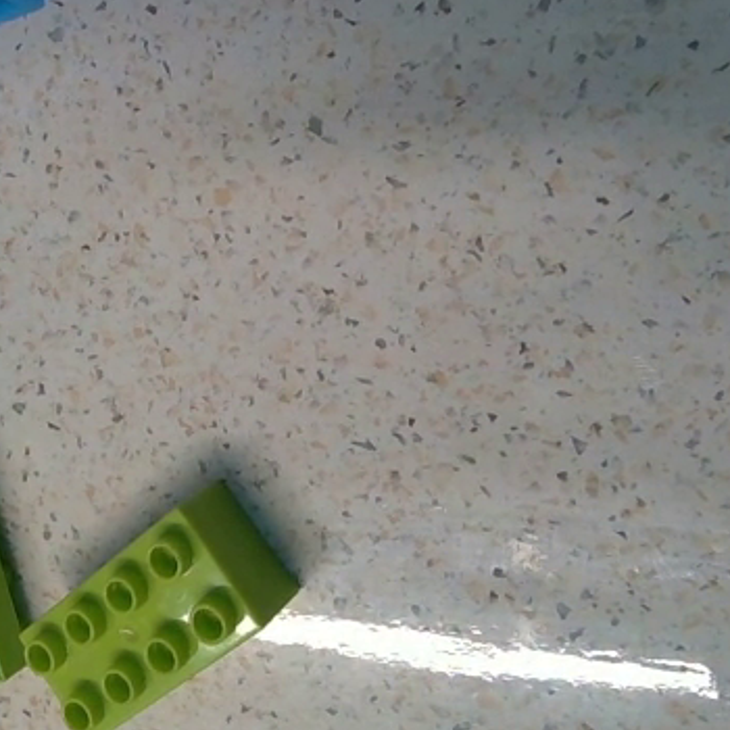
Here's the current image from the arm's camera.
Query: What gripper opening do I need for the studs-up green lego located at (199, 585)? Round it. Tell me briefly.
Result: The width of the studs-up green lego located at (199, 585) is 3 cm.
